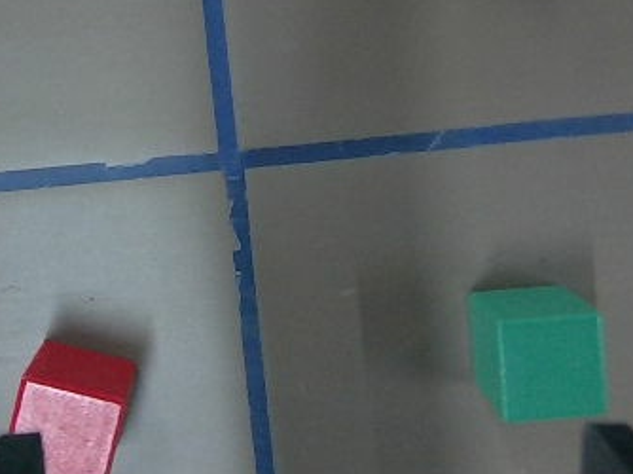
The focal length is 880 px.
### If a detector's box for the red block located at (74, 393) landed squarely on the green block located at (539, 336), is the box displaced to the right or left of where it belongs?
Right

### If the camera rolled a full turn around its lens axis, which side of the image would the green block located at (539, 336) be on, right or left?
Right

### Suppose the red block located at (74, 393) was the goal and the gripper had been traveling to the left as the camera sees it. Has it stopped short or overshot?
Stopped short

